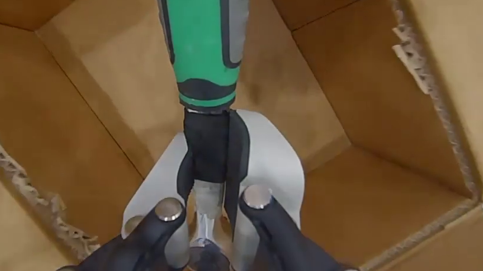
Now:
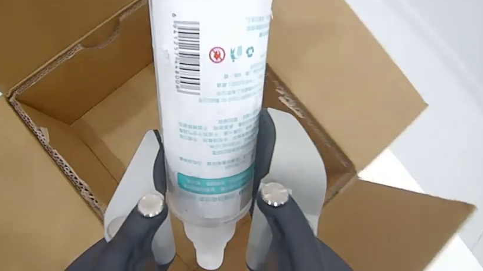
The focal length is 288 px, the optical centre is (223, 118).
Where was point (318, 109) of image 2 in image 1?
[461, 84]
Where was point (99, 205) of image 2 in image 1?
[48, 202]
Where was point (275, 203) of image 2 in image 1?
on the gripper
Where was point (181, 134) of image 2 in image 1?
moved
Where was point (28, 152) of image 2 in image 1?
out of view
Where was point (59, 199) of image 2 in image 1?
out of view
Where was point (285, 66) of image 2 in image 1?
out of view
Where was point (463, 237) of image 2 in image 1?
out of view
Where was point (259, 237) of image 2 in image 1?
on the gripper
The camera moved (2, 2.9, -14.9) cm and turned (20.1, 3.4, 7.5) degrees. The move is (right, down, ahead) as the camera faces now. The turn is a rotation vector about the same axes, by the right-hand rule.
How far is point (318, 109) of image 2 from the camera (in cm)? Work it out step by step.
In image 1: (461, 84)
Lens distortion: too large to triangulate
Depth: about 31.0 cm
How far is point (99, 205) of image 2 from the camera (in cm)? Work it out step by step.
In image 1: (48, 202)
Lens distortion: small
Without the rotation = (48, 202) rotated by (-20.1, -3.4, -7.5) degrees = (5, 369)
Disparity in y = 369 - 205 = 164 px
Pixels from centre = 369 - 118 = 251 px
Depth = (focal length * move down - pixels from centre * move ahead) / disparity = (288 * 2.9 - 251 * (-14.9)) / 164 = (835.2 - (-3739.9)) / 164 = 4575.1 / 164 = 27.9 cm
